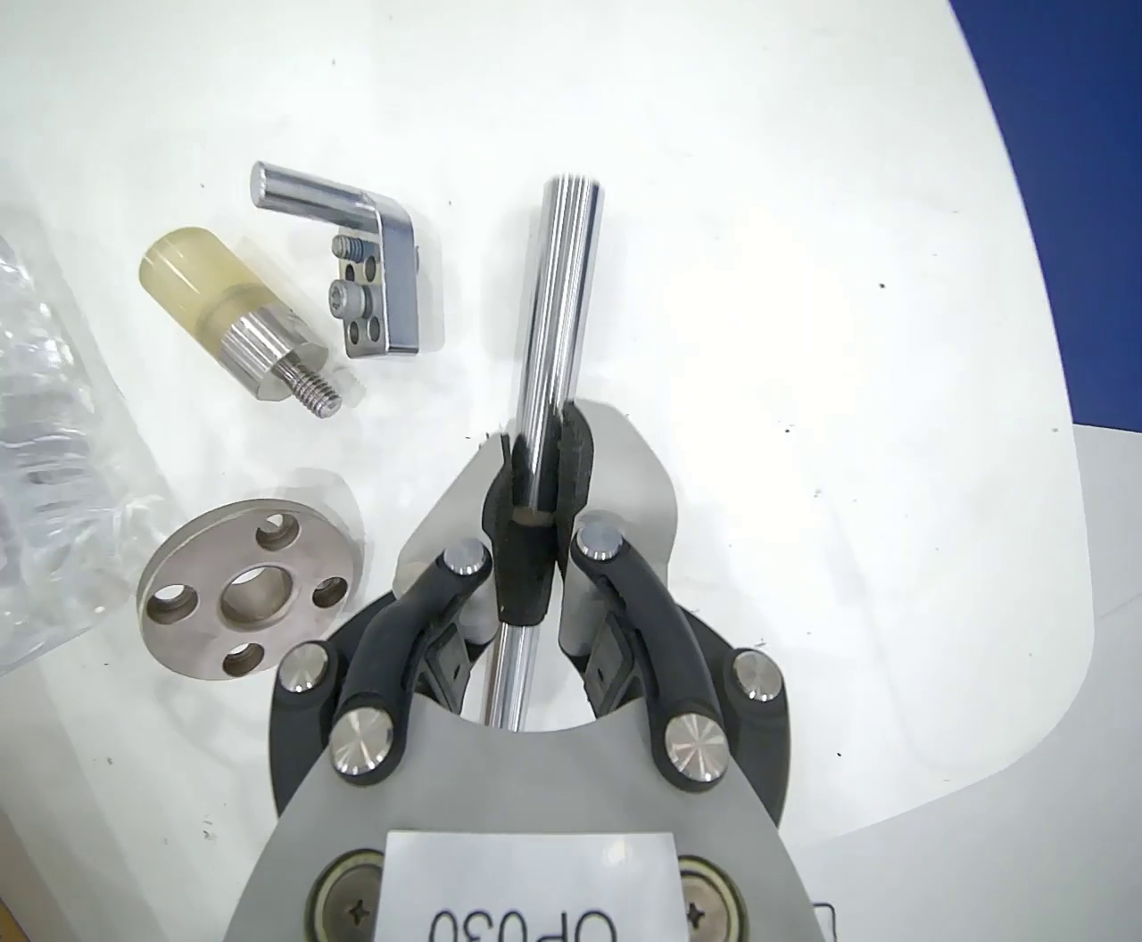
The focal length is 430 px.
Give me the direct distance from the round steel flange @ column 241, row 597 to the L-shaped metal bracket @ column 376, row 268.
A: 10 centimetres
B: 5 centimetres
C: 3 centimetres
A
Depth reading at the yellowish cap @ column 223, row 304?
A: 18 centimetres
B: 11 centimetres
B
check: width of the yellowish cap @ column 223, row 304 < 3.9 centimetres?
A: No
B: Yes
B
